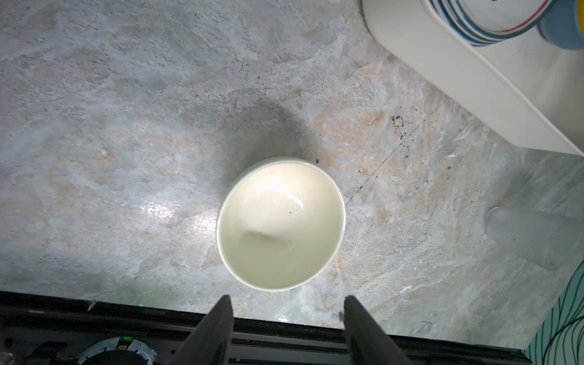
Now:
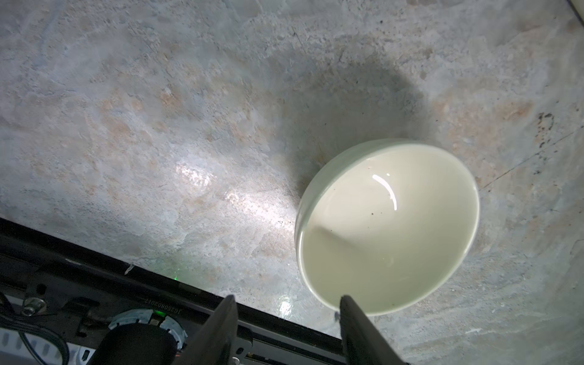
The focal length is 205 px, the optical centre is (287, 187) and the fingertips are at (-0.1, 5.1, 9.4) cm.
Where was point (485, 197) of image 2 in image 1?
[376, 182]
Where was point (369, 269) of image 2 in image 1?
[292, 255]
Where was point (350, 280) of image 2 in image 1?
[281, 268]
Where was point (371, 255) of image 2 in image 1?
[293, 244]
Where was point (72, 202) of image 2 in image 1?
[29, 257]
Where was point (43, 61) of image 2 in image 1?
out of view
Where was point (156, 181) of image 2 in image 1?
[105, 224]
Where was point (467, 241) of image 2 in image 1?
[343, 220]
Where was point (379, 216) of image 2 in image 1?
[295, 213]
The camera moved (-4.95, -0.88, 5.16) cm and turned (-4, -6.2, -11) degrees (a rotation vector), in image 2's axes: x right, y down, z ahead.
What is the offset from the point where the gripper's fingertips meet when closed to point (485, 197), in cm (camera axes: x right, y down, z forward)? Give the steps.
Same point in image 1: (376, 182)
Lens distortion: small
Without the rotation = (376, 182) rotated by (4, 6.2, 11) degrees = (404, 187)
Shift in x = 404 - 485 = -81 px
Pixels from centre = 404 - 287 = 117 px
Depth = (focal length × move right - pixels from centre × move ahead) / shift = (205 × (-4.95) - 117 × 5.16) / (-81) = (-1014.75 - 603.72) / (-81) = -1618.47 / (-81) = 20.0 cm
Right of the camera = (x - centre x) × depth / focal length = (485 - 287) × 20.0 / 205 = 19.3 cm
Down from the camera = (y - centre y) × depth / focal length = (197 - 187) × 20.0 / 205 = 1.0 cm
From the fingertips = (right, down, depth) - fingertips = (19.3, 1.0, 20.0) - (-0.1, 5.1, 9.4) = (19.4, -4.1, 10.6) cm
Between the fingers? no
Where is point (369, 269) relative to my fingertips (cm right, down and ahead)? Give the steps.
Same point in image 1: (292, 255)
Lens distortion: small
Without the rotation = (292, 255) rotated by (4, 6.2, 11) degrees = (302, 242)
Shift in x = 302 - 369 = -67 px
Pixels from centre = 302 - 287 = 15 px
Depth = (focal length × move right - pixels from centre × move ahead) / shift = (205 × (-4.95) - 15 × 5.16) / (-67) = (-1014.75 - 77.4) / (-67) = -1092.15 / (-67) = 16.3 cm
Right of the camera ≈ 6.6 cm
Down from the camera ≈ 6.1 cm
From the fingertips = (right, down, depth) - fingertips = (6.6, 6.1, 16.3) - (-0.1, 5.1, 9.4) = (6.7, 1.0, 6.9) cm
Between the fingers? no
